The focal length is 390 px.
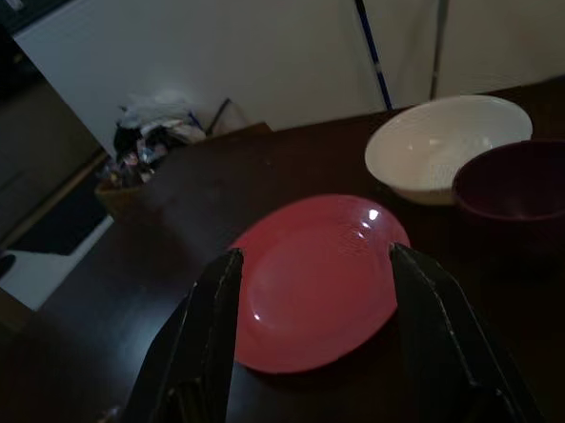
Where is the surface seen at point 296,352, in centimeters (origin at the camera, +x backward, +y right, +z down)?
(-32.6, 1.2, 11.9)

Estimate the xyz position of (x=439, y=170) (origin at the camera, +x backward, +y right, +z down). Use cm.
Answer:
(-43.7, 17.7, -4.7)

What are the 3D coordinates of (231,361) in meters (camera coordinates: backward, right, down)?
(-0.089, -0.012, 0.034)

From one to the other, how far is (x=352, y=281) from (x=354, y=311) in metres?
0.034

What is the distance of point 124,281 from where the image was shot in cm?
52.8

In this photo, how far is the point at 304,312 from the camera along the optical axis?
364 mm

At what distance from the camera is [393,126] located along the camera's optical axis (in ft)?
1.517

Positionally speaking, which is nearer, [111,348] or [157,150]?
[111,348]

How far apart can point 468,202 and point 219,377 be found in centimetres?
30.1

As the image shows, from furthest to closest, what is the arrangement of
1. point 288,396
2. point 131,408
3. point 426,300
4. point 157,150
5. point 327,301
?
point 157,150 > point 327,301 > point 288,396 > point 426,300 > point 131,408

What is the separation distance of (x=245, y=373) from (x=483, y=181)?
26.5 centimetres

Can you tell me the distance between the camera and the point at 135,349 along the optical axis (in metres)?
0.419

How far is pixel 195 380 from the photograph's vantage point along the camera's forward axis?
0.066 m

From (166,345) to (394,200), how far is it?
384 mm

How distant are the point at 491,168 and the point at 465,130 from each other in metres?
0.128

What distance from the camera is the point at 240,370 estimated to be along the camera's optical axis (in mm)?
345

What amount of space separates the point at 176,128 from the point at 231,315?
155.3 centimetres

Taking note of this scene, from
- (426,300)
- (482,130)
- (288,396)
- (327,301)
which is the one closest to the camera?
(426,300)

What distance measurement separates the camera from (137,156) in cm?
160.1

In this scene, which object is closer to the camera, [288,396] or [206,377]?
[206,377]

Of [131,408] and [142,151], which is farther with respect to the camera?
[142,151]

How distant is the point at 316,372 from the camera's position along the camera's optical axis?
0.313m

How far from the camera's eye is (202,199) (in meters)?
0.613
